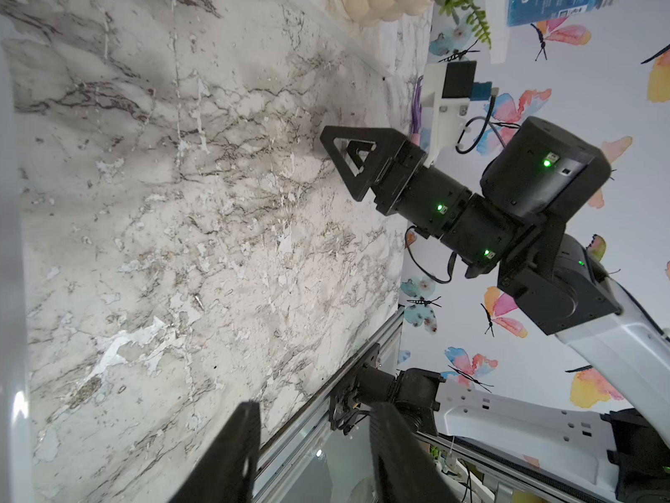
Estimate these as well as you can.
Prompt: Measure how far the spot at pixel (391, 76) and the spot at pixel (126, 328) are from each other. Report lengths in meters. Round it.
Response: 0.49 m

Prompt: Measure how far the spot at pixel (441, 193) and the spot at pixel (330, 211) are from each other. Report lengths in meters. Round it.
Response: 0.15 m

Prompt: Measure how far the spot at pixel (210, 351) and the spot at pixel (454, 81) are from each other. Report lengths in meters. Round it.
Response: 0.30 m

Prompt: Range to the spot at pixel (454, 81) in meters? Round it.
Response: 0.26 m

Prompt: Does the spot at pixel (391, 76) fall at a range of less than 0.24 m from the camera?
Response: Nope

